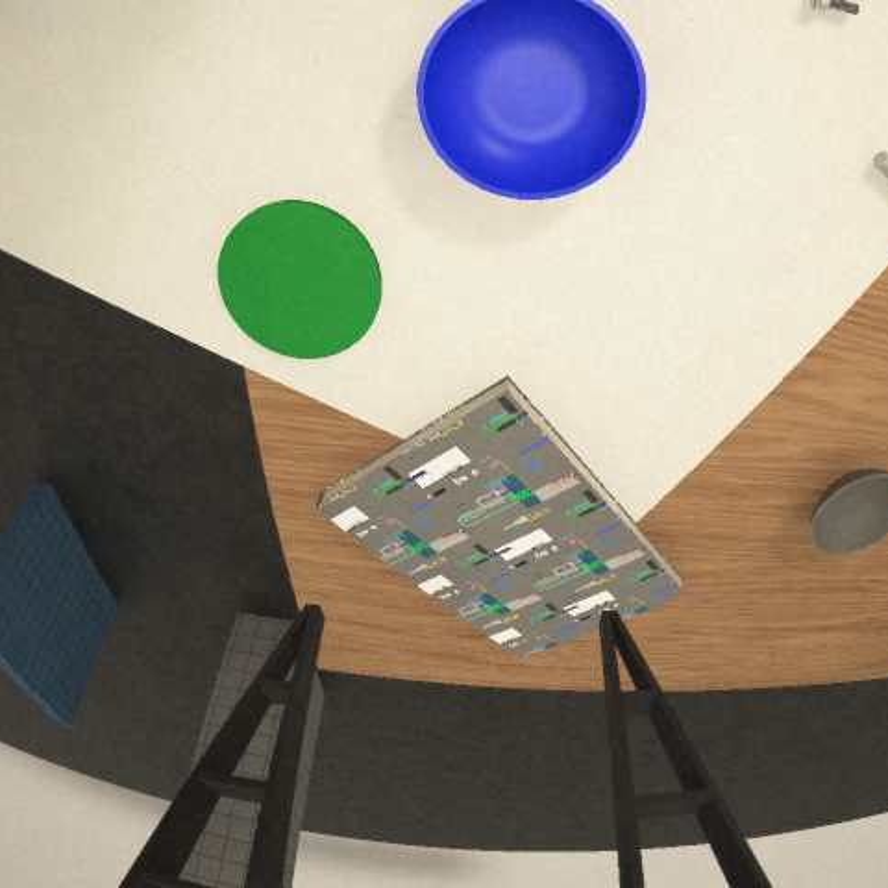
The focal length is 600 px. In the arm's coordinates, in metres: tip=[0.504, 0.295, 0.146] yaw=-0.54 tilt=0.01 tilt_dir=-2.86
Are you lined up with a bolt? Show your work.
Bolt: at (837, 6)
Where the gripper would land: (493, 236)
Offset right in the image ≈ 0.153 m
Offset up in the image ≈ 0.132 m
Image right, in the arm's axes = (cos(yaw), sin(yaw)) = (cos(-0.54), sin(-0.54)) = (0.858, -0.514)
Image up, in the arm's axes = (-sin(yaw), cos(yaw)) = (0.514, 0.858)
Move = offset right · image right + offset up · image up = 0.153 · (0.858, -0.514) + 0.132 · (0.514, 0.858) = (0.199, 0.035) m
Goal = tip + move = (0.504, 0.295) + (0.199, 0.035) = (0.703, 0.330) m
Distance to move = √(0.199² + 0.035²) = 0.202 m
Lined up (within 0.02 m)? 0.202 ≥ 0.02, so no
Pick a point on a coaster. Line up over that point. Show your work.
Coaster: at (300, 280)
Where the gripper would land: (493, 236)
Offset right in the image ≈ -0.102 m
Offset up in the image ≈ -0.019 m
Image right, in the arm's axes = (cos(yaw), sin(yaw)) = (cos(-0.54), sin(-0.54)) = (0.858, -0.514)
Image up, in the arm's axes = (-sin(yaw), cos(yaw)) = (0.514, 0.858)
Move = offset right · image right + offset up · image up = -0.102 · (0.858, -0.514) + (-0.019) · (0.514, 0.858) = (-0.097, 0.036) m
Goal = tip + move = (0.504, 0.295) + (-0.097, 0.036) = (0.407, 0.331) m
Distance to move = √((-0.097)² + 0.036²) = 0.103 m
Lined up already (within 0.02 m)? 0.103 ≥ 0.02, so no
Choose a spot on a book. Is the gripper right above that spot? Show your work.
Book: at (504, 524)
Where the gripper would land: (493, 236)
Offset right in the image ≈ 0.005 m
Offset up in the image ≈ -0.188 m
Image right, in the arm's axes = (cos(yaw), sin(yaw)) = (cos(-0.54), sin(-0.54)) = (0.858, -0.514)
Image up, in the arm's axes = (-sin(yaw), cos(yaw)) = (0.514, 0.858)
Move = offset right · image right + offset up · image up = 0.005 · (0.858, -0.514) + (-0.188) · (0.514, 0.858) = (-0.092, -0.164) m
Goal = tip + move = (0.504, 0.295) + (-0.092, -0.164) = (0.412, 0.131) m
Distance to move = √((-0.092)² + (-0.164)²) = 0.188 m
Lined up (within 0.02 m)? 0.188 ≥ 0.02, so no
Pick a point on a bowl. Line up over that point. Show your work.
Bowl: at (531, 95)
Where the gripper would land: (493, 236)
Offset right in the image ≈ 0.016 m
Offset up in the image ≈ 0.072 m
Image right, in the arm's axes = (cos(yaw), sin(yaw)) = (cos(-0.54), sin(-0.54)) = (0.858, -0.514)
Image up, in the arm's axes = (-sin(yaw), cos(yaw)) = (0.514, 0.858)
Move = offset right · image right + offset up · image up = 0.016 · (0.858, -0.514) + 0.072 · (0.514, 0.858) = (0.051, 0.054) m
Goal = tip + move = (0.504, 0.295) + (0.051, 0.054) = (0.555, 0.349) m
Distance to move = √(0.051² + 0.054²) = 0.074 m
Lined up already (within 0.02 m)? 0.074 ≥ 0.02, so no
